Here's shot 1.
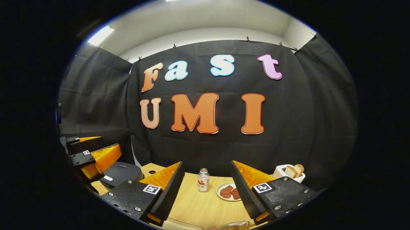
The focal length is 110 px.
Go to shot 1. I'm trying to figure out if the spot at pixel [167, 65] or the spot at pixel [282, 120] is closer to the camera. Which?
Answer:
spot at pixel [282, 120]
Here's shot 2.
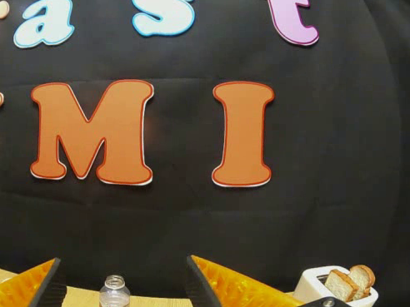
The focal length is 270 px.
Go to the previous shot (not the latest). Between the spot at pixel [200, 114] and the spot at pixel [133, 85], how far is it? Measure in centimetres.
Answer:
82.3
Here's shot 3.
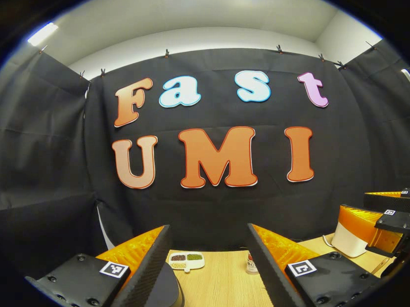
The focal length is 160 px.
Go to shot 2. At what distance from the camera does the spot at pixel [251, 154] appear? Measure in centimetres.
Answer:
69.4
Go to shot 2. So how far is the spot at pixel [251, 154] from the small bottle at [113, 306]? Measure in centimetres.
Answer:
51.3
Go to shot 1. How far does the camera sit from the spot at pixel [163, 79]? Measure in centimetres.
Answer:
79.6
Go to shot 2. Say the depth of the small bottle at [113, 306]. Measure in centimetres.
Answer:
41.7
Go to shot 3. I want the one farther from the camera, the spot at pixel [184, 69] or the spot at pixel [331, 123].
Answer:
spot at pixel [184, 69]
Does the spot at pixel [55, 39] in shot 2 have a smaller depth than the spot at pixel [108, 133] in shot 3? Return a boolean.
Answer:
True
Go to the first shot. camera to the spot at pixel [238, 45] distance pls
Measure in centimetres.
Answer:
65.0
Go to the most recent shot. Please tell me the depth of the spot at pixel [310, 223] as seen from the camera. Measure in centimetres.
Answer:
61.9
